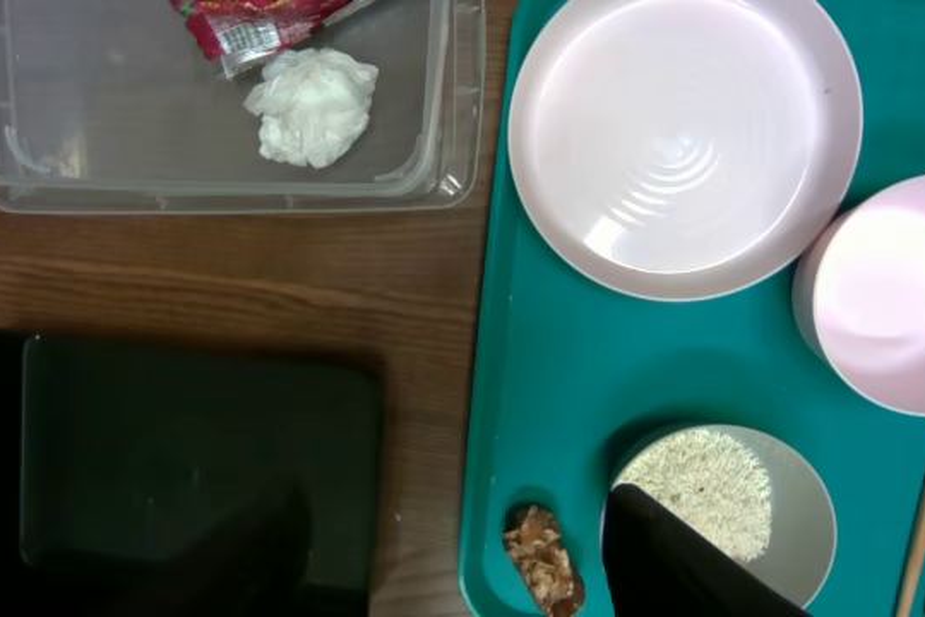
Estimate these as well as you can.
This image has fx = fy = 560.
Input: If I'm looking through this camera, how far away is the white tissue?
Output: 303 mm
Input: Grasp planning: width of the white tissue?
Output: 72 mm
